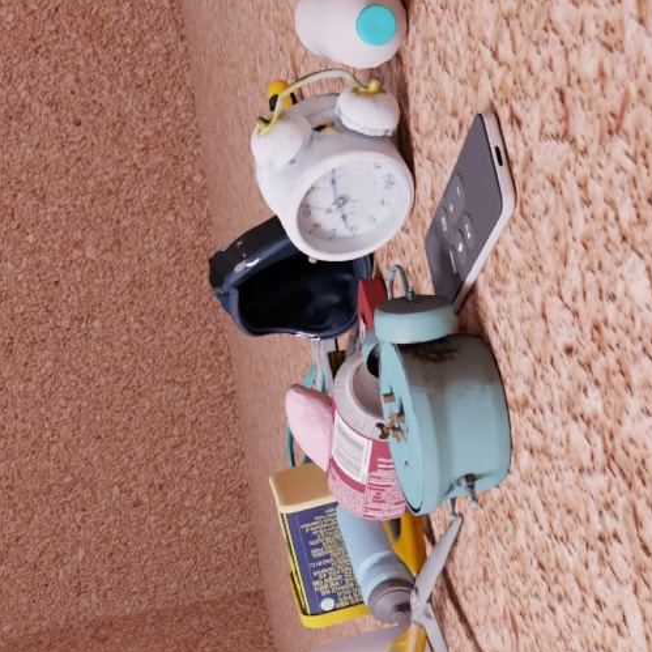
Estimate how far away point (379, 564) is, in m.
0.877
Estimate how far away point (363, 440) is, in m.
0.664
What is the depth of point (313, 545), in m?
0.987
